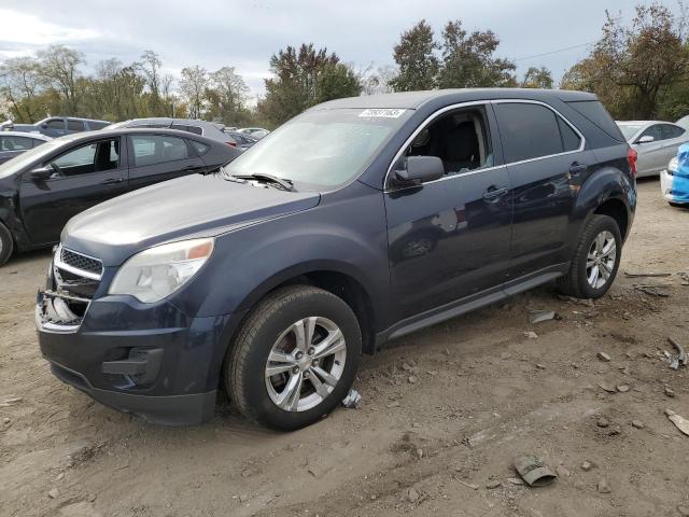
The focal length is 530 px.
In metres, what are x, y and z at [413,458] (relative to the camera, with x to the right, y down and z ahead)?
(0.36, 1.04, 2.75)

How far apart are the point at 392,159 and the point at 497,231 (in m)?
1.01

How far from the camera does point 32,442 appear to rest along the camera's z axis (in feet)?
9.72

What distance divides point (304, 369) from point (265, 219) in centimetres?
85

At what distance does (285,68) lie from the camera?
44750 mm

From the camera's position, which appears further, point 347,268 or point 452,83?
point 452,83

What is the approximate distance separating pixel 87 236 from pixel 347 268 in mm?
1419

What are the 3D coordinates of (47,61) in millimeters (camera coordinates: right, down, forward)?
(-30330, -20092, 54219)

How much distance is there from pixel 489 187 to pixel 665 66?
2311 centimetres

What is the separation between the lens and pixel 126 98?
51312 mm

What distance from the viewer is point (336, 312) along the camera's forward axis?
2951mm

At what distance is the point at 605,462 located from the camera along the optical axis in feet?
8.75

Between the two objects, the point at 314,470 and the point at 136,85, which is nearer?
the point at 314,470

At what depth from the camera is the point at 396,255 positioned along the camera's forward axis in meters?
3.20

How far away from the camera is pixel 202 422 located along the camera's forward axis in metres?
2.68

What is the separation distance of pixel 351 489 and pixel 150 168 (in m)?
5.63

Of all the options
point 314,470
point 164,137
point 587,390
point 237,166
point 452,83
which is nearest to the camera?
point 314,470

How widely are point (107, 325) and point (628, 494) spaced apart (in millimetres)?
2563

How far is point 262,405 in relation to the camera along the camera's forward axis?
2764 mm

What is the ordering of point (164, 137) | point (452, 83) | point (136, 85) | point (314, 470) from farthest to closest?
point (136, 85) → point (452, 83) → point (164, 137) → point (314, 470)

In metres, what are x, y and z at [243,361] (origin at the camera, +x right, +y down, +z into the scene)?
(-0.50, 0.51, 2.65)

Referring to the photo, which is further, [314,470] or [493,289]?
[493,289]

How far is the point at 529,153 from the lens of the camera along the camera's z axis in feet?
13.2
